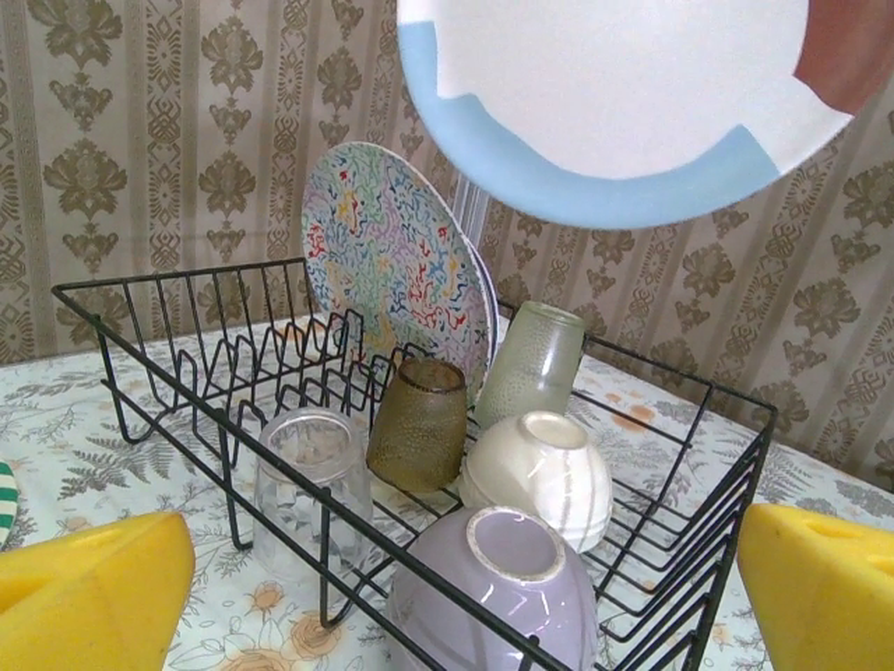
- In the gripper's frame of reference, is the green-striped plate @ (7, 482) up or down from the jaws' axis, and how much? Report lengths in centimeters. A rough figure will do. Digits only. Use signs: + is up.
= -16
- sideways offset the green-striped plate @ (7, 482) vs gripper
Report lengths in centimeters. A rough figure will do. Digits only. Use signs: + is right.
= -29
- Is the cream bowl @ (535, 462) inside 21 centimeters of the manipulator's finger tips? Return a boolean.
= False
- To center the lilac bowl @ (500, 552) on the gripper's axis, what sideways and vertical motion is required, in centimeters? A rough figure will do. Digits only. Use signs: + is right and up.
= +2, -14
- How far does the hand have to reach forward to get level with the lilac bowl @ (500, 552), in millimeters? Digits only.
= 124
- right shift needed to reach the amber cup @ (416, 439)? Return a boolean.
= False
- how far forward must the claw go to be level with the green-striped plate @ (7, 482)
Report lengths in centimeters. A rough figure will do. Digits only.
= 20
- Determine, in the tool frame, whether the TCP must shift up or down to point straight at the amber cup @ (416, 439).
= down
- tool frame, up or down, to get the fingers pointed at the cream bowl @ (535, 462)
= down
